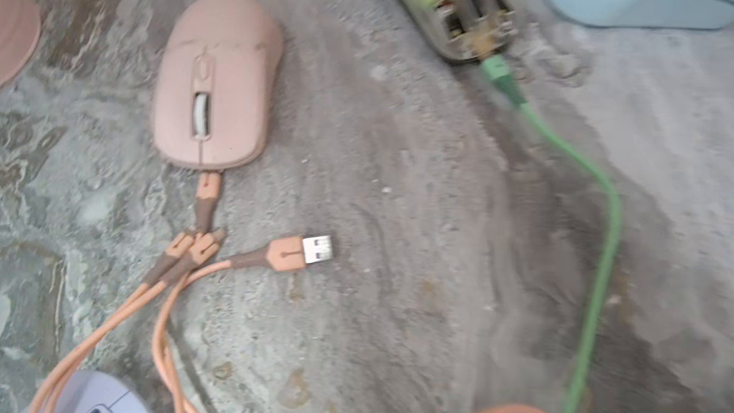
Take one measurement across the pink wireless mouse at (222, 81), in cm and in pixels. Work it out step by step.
Real span ≈ 5.6 cm
Edge pixels: (159, 70), (272, 91)
Apparent span = sqrt((272 - 159)^2 + (91 - 70)^2) = 115 px
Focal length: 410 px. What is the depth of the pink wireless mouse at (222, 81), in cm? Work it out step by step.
Distance = focal length * real span / apparent span = 410 * 5.6 / 115 = 20.0 cm
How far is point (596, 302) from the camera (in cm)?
18.1
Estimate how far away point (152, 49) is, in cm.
25.2
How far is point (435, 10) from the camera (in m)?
0.223
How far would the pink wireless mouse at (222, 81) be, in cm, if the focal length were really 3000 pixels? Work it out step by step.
Distance = focal length * real span / apparent span = 3000 * 5.6 / 115 = 146.1 cm
